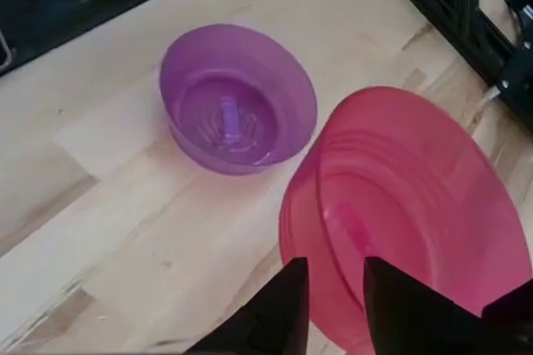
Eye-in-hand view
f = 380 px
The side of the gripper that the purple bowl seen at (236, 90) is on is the left.
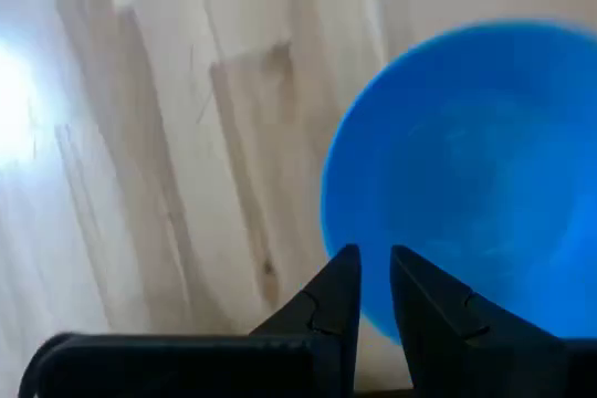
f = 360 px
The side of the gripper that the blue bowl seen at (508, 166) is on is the right.
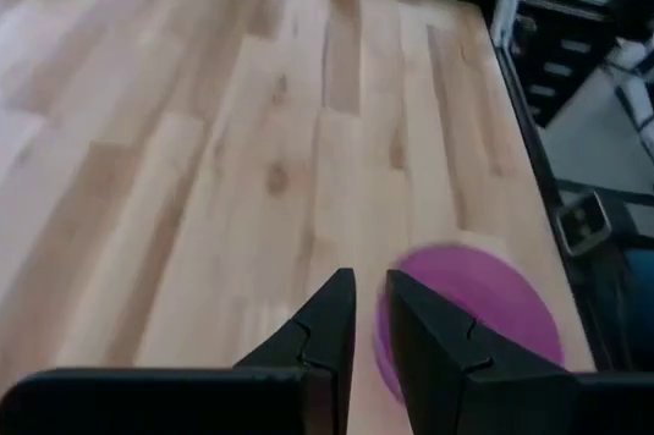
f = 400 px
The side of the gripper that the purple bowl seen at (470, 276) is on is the right.
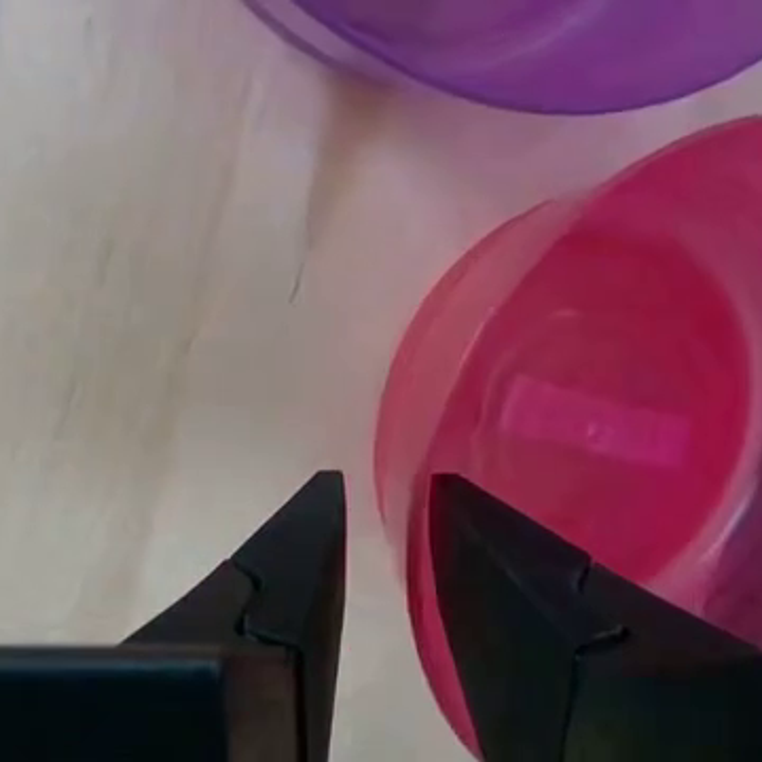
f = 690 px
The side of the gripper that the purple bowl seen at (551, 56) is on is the right.
